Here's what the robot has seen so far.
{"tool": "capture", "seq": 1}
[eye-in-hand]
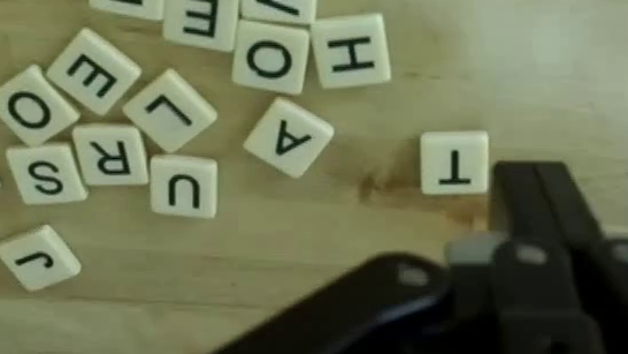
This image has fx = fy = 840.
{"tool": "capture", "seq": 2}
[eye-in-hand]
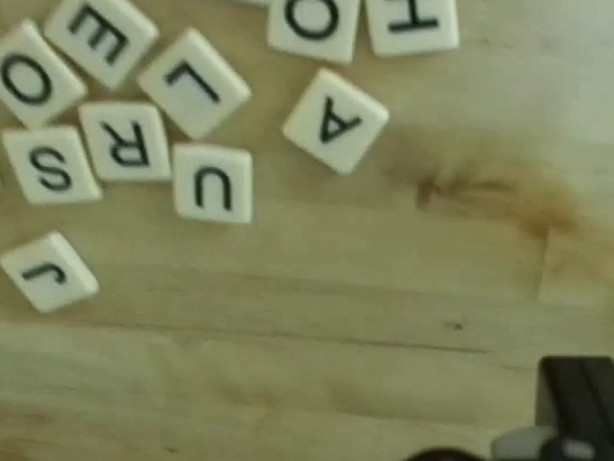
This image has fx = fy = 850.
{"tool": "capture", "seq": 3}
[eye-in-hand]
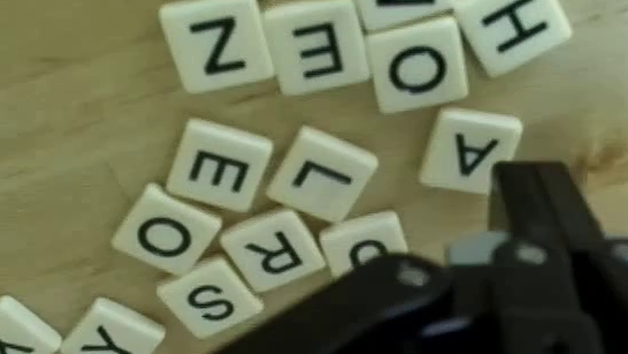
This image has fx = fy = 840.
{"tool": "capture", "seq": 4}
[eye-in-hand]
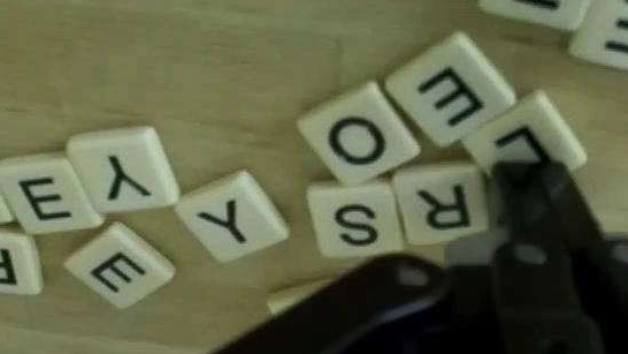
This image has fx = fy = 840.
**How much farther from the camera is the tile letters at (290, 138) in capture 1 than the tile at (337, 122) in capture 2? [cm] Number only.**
3.5

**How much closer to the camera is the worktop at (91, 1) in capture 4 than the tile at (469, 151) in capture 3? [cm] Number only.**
2.6

